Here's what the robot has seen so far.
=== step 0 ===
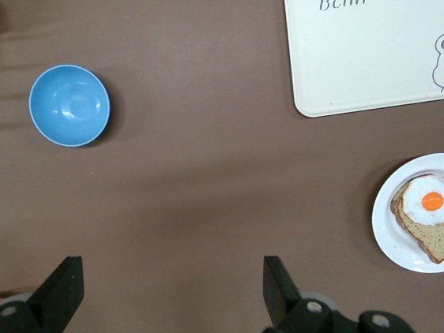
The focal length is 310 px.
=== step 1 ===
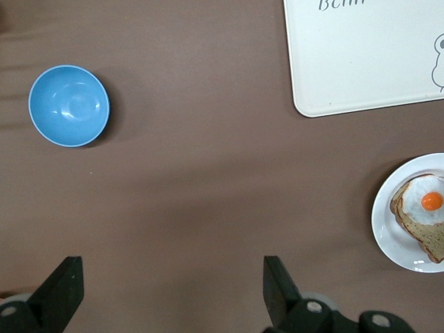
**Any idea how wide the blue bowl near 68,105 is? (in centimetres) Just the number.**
14.2

